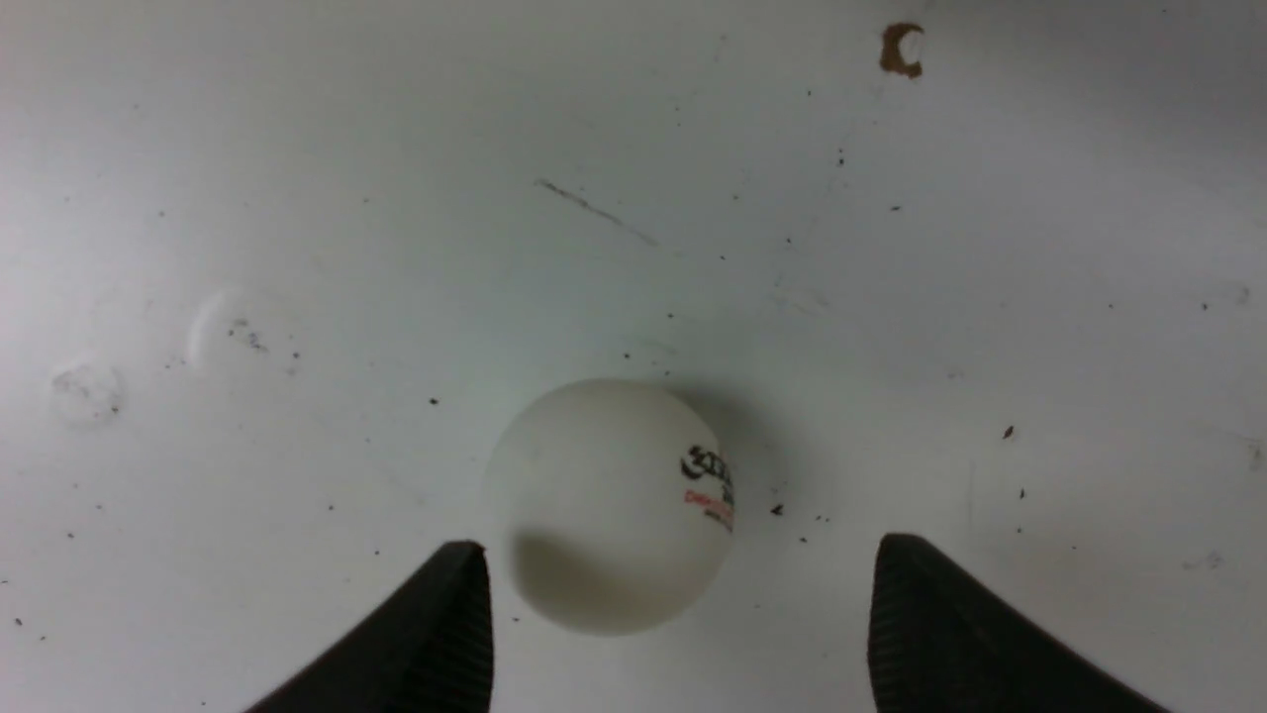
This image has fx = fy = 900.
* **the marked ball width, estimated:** 3.6cm.
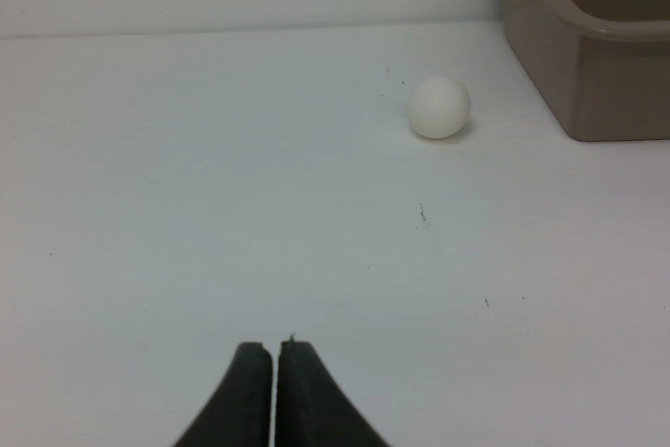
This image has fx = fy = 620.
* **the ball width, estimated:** 4.0cm.
